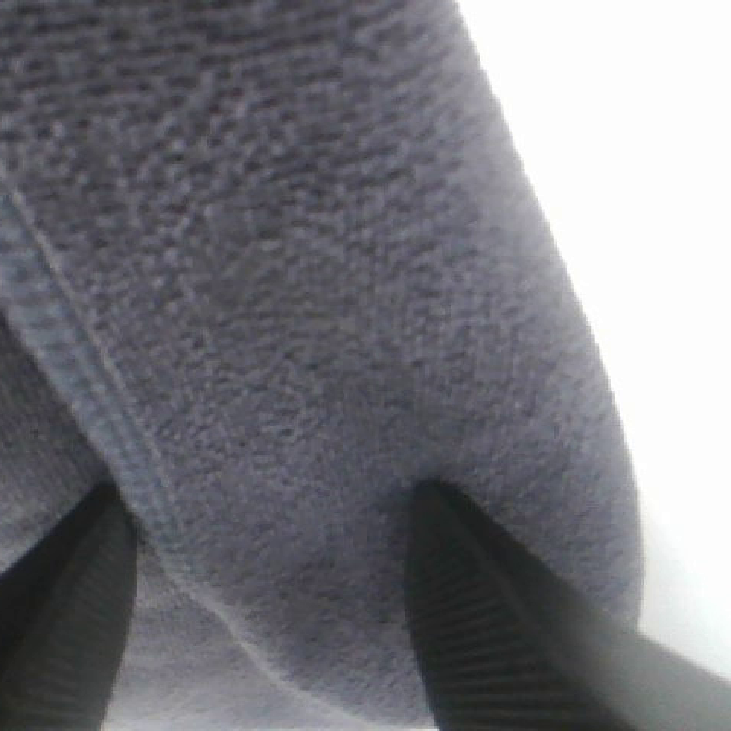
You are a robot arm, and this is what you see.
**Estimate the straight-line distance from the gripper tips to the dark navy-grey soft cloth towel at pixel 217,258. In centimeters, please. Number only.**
5.3

